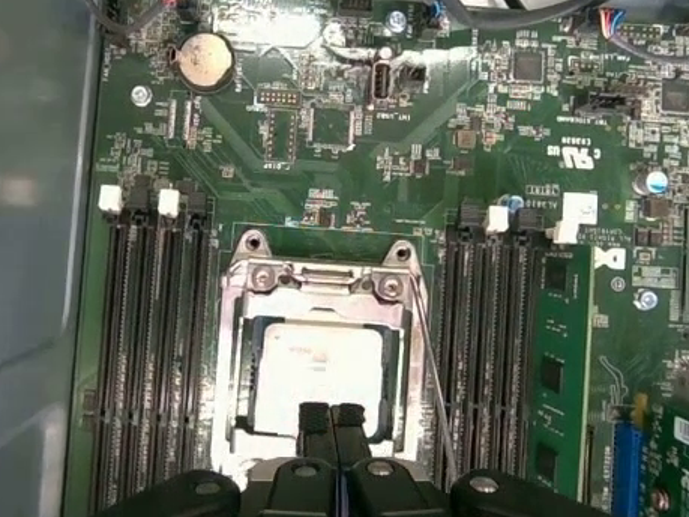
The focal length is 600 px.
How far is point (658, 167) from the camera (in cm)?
22.4
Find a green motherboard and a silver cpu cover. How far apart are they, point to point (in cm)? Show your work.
Green motherboard: at (347, 133), depth ≈ 22.5 cm
Silver cpu cover: at (312, 331), depth ≈ 21.2 cm
Gap across the image ≈ 7.3 cm
Depth gap = 22.5 − 21.2 = 1.3 cm
Total distance = √(gap across the image² + depth gap²) = √(7.3² + 1.3²) = 7.4 cm
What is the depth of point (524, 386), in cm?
21.6
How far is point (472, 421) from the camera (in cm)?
21.7
